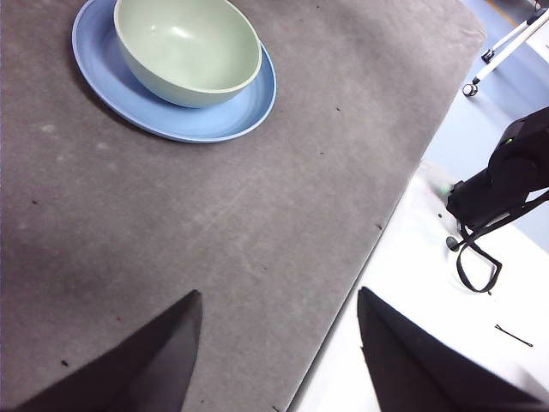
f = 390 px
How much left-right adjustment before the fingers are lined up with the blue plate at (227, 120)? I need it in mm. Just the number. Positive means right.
-56

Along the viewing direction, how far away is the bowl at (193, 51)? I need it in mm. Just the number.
428

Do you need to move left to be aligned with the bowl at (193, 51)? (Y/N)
Y.

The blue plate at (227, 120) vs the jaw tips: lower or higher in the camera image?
Higher.

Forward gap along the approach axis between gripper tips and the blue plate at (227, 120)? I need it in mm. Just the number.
306

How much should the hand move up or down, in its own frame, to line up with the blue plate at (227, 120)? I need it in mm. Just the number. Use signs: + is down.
-13

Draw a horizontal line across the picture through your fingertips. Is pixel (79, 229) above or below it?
Above.

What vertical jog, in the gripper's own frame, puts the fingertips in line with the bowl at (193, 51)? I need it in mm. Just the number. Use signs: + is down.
-81

